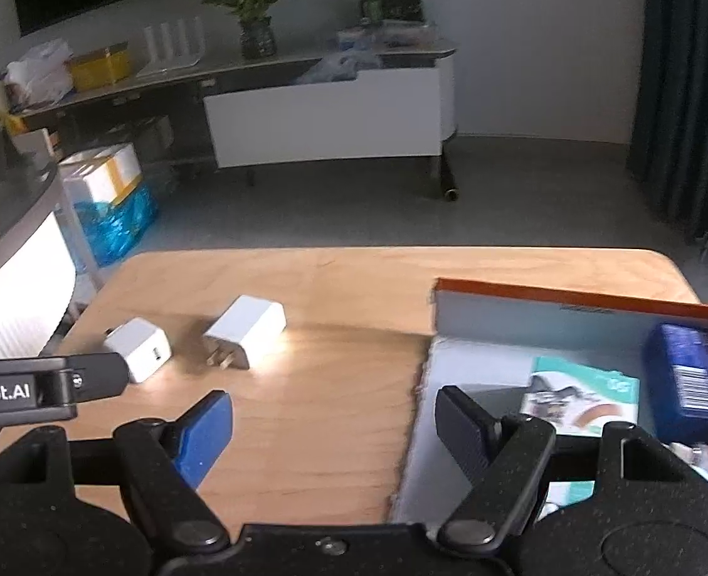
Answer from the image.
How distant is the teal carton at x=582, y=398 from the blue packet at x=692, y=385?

About 3.1 inches

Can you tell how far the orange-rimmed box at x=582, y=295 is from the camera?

About 11.2 inches

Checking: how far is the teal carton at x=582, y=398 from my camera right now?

About 9.1 inches

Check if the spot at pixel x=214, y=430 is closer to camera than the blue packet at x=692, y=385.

Yes

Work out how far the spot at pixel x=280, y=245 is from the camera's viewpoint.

About 45.4 inches

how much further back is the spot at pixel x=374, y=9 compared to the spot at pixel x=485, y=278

About 32.5 inches

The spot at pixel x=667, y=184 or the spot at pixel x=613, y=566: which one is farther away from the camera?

The spot at pixel x=667, y=184

